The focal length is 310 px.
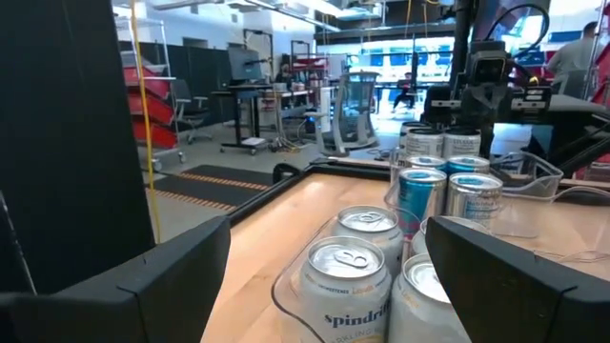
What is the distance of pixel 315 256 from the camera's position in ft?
0.720

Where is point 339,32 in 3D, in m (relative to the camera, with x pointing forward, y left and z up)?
(5.079, -0.531, 2.335)

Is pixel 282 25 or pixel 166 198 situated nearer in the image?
pixel 166 198

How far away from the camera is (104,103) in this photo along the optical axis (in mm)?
1560

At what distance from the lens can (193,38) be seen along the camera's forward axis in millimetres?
5123

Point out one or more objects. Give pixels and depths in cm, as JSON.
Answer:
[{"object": "silver-white cans", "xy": [348, 276], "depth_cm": 19.6}]

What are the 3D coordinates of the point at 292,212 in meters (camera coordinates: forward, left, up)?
(0.588, 0.030, -0.074)

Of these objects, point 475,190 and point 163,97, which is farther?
point 163,97

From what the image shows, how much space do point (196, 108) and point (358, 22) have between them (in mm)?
3028

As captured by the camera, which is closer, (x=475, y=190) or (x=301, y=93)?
(x=475, y=190)

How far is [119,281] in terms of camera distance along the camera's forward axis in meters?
0.060

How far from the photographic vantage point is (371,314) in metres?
0.197

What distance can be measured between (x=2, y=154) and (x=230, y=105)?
4661 millimetres

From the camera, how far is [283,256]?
446 millimetres

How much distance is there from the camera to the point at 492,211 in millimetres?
322

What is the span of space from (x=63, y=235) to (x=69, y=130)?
51.7 cm

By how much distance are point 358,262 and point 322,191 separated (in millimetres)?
483

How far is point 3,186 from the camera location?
1.335 meters
